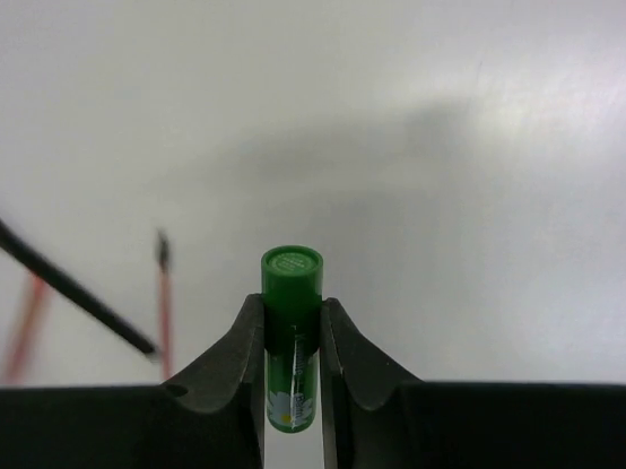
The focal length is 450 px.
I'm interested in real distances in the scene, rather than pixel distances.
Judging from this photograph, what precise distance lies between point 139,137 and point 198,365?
0.706 feet

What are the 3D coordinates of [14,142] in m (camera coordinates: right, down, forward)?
(-0.200, -0.061, 0.291)

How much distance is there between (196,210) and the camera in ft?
0.879

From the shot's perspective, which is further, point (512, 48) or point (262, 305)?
point (512, 48)

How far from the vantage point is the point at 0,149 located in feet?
0.969

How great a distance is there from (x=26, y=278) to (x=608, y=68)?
373mm

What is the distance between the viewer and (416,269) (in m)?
0.242

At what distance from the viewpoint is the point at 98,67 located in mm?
264

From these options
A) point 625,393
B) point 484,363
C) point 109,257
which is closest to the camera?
point 625,393

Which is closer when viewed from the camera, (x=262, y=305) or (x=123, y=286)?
(x=262, y=305)

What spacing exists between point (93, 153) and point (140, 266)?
7.8 centimetres

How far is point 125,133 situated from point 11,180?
0.100 m

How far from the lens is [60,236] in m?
0.298

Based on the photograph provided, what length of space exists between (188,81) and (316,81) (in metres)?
0.076

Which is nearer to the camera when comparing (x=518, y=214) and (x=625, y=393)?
(x=625, y=393)

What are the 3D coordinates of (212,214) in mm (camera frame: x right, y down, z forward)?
(-60, -12, 266)

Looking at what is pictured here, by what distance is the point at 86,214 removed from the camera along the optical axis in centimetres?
28.9

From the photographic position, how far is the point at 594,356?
0.227m

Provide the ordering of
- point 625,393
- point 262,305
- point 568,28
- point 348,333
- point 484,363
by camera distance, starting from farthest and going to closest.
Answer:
point 484,363 → point 568,28 → point 262,305 → point 348,333 → point 625,393

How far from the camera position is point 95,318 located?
29.9 cm

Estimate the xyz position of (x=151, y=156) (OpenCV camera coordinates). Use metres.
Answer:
(-0.098, -0.047, 0.268)

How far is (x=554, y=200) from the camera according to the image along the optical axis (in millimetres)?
218

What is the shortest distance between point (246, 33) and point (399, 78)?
3.37 inches
